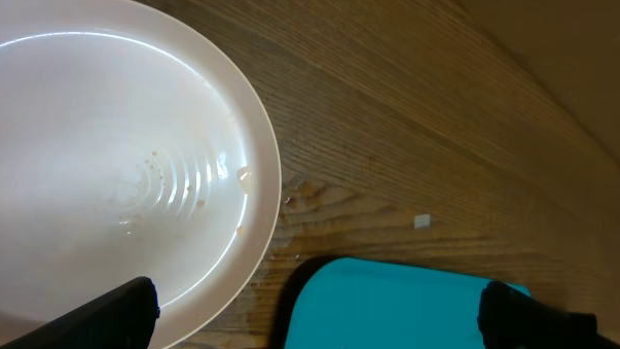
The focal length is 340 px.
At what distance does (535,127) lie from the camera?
0.502 m

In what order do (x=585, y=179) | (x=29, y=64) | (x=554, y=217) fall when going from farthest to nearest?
(x=585, y=179) → (x=554, y=217) → (x=29, y=64)

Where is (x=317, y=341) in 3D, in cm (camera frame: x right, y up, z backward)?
(0.6, -13.6, -27.0)

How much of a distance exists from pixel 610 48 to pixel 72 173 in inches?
22.48

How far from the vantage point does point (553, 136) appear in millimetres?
541

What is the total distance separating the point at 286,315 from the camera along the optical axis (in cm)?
25.8

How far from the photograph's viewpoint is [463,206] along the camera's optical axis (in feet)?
1.287

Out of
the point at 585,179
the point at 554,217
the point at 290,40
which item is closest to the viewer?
the point at 290,40

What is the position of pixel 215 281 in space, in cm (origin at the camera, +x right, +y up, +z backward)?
(-6.0, -6.8, -21.2)

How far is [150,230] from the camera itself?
20.1cm

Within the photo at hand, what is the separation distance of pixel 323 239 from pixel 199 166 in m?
0.119

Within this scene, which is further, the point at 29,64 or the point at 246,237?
the point at 246,237

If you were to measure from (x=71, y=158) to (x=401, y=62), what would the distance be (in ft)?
0.936

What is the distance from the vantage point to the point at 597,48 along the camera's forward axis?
0.407 meters

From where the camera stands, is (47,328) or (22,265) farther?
(22,265)

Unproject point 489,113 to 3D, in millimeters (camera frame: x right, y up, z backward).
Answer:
(234, 79, -426)

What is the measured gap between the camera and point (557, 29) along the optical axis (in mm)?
394

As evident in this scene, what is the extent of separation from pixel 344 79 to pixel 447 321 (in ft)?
0.953

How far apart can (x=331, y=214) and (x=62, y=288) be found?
0.184 m

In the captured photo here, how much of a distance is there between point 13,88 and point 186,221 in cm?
10.9

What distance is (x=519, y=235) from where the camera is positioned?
1.557 ft

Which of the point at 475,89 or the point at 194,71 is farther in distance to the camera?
the point at 475,89

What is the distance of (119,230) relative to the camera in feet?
0.631
